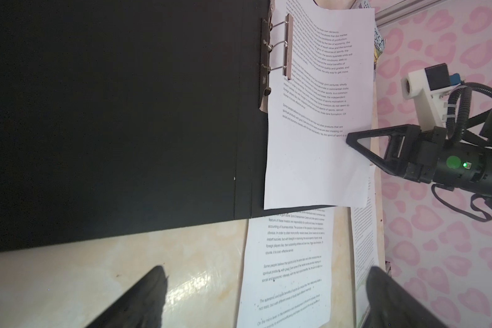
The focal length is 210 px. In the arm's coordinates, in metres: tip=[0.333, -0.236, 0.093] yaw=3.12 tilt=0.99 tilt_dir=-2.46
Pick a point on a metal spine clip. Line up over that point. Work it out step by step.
Metal spine clip: pixel (269, 46)
Where the gripper would land: (171, 244)
Gap right in the image ≈ 0.094 m
Gap up in the image ≈ 0.178 m
Image right, in the arm's axes = (cos(yaw), sin(yaw)) = (cos(3.12), sin(3.12)) = (-1.000, 0.022)
Image up, in the arm's axes = (-sin(yaw), cos(yaw)) = (-0.022, -1.000)
Move = gap right × image right + gap up × image up = 0.094 × (-1.000, 0.022) + 0.178 × (-0.022, -1.000) = (-0.098, -0.176) m
Goal = tip + move = (0.333, -0.236) + (-0.098, -0.176) = (0.235, -0.412) m
Distance to move = √((-0.098)² + (-0.176)²) = 0.201 m
Lined up already (within 0.02 m)? 0.201 ≥ 0.02, so no
